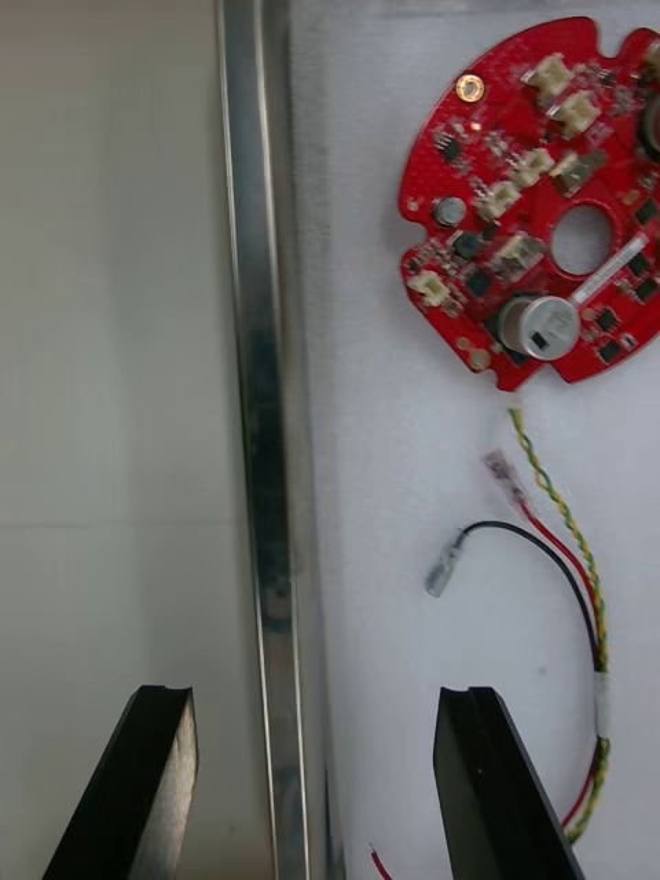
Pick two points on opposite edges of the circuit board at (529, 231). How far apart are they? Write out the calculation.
Physical size ≈ 8.9 cm
Opposite edges: (529, 29), (529, 377)
Apparent size = 377 - 29 = 348 px
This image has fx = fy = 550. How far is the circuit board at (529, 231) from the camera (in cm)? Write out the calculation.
Depth = focal length · physical size / apparent size = 550 · 8.9 / 348 = 14.1 cm
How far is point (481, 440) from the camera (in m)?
0.165
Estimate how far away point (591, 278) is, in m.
0.150
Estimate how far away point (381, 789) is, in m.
0.192
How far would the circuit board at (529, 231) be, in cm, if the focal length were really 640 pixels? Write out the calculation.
Depth = focal length · physical size / apparent size = 640 · 8.9 / 348 = 16.4 cm
